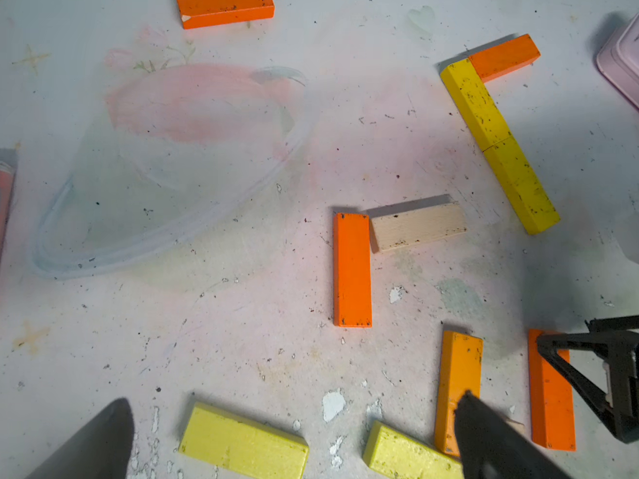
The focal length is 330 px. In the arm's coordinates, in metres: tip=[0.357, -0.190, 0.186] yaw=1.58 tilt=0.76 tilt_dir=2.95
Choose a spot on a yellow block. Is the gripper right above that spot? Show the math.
Yellow block: at (227, 440)
Going straight down, the gripper lands at: (253, 341)
Error right in the picture ≈ -0.018 m
Error up in the picture ≈ -0.061 m
Picture right, in the arm's axes = (cos(yaw), sin(yaw)) = (cos(1.58), sin(1.58)) = (-0.009, 1.000)
Picture up, in the arm's axes = (-sin(yaw), cos(yaw)) = (-1.000, -0.009)
Move = error right · picture right + error up · picture up = -0.018 · (-0.009, 1.000) + (-0.061) · (-1.000, -0.009) = (0.061, -0.017) m
Target = tip + move = (0.357, -0.190) + (0.061, -0.017) = (0.418, -0.207) m
Length of the move = √(0.061² + (-0.017)²) = 0.063 m
Lined up (within 0.02 m)? 0.063 ≥ 0.02, so no
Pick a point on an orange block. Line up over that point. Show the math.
Orange block: at (230, 4)
Going straight down, the gripper lands at: (253, 341)
Error right in the picture ≈ -0.032 m
Error up in the picture ≈ 0.283 m
Picture right, in the arm's axes = (cos(yaw), sin(yaw)) = (cos(1.58), sin(1.58)) = (-0.009, 1.000)
Picture up, in the arm's axes = (-sin(yaw), cos(yaw)) = (-1.000, -0.009)
Move = error right · picture right + error up · picture up = -0.032 · (-0.009, 1.000) + 0.283 · (-1.000, -0.009) = (-0.283, -0.035) m
Target = tip + move = (0.357, -0.190) + (-0.283, -0.035) = (0.074, -0.225) m
Length of the move = √((-0.283)² + (-0.035)²) = 0.285 m
Lined up already (within 0.02 m)? 0.285 ≥ 0.02, so no
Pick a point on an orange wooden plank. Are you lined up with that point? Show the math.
Orange wooden plank: at (552, 392)
Going straight down, the gripper lands at: (253, 341)
Error right in the picture ≈ 0.252 m
Error up in the picture ≈ -0.040 m
Picture right, in the arm's axes = (cos(yaw), sin(yaw)) = (cos(1.58), sin(1.58)) = (-0.009, 1.000)
Picture up, in the arm's axes = (-sin(yaw), cos(yaw)) = (-1.000, -0.009)
Move = error right · picture right + error up · picture up = 0.252 · (-0.009, 1.000) + (-0.040) · (-1.000, -0.009) = (0.038, 0.252) m
Target = tip + move = (0.357, -0.190) + (0.038, 0.252) = (0.395, 0.062) m
Length of the move = √(0.038² + 0.252²) = 0.255 m
Lined up (within 0.02 m)? 0.255 ≥ 0.02, so no
